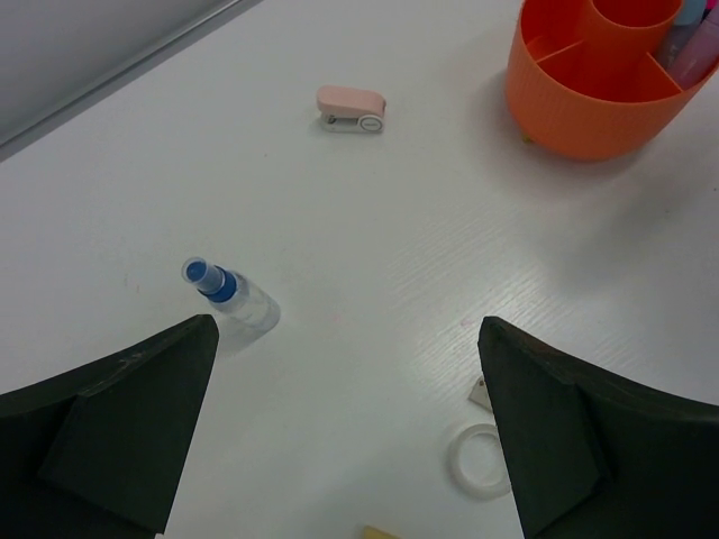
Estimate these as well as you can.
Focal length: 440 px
- With respect to the blue-capped bottle seen at (230,292), does a rightward slide of the gripper in the camera image move it toward it or away from it? Return JSON.
- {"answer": "away from it"}
- Which half of the frame is the better place to drop a tool that must not touch the blue-capped bottle seen at (230,292), left or right? Return JSON.
- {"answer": "right"}
